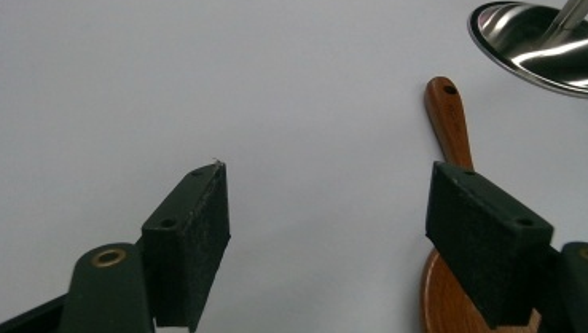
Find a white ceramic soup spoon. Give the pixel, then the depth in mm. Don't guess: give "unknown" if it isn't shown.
unknown

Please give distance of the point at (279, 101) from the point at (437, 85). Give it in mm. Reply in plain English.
Looks like 110 millimetres.

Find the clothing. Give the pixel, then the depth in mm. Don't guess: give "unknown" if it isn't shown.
unknown

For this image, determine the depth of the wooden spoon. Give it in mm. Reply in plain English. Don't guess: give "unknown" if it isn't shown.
217 millimetres or so.

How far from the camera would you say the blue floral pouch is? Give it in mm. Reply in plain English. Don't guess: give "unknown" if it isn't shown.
unknown

